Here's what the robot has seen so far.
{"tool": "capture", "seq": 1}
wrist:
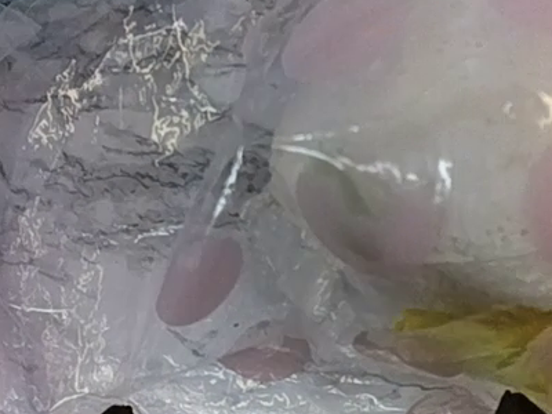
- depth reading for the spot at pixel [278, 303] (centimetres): 16.6
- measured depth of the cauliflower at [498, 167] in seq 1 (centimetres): 7.3
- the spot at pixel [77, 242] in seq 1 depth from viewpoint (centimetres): 18.3
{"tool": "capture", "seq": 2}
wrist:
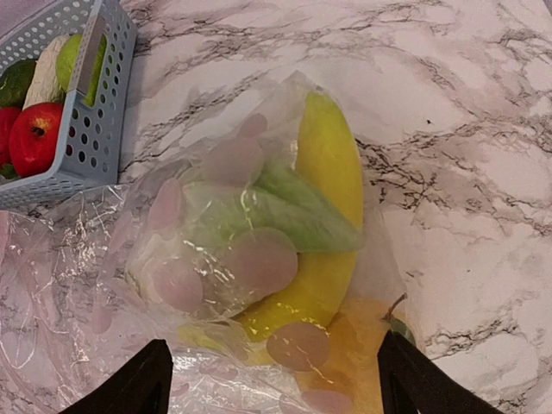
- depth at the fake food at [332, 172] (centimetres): 13.9
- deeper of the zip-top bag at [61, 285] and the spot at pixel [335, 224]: zip-top bag at [61, 285]
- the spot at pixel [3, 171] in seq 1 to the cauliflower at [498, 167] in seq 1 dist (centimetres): 20.2
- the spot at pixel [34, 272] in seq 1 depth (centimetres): 18.8
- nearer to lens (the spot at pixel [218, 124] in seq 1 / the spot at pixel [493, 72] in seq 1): spot at pixel [493, 72] in seq 1
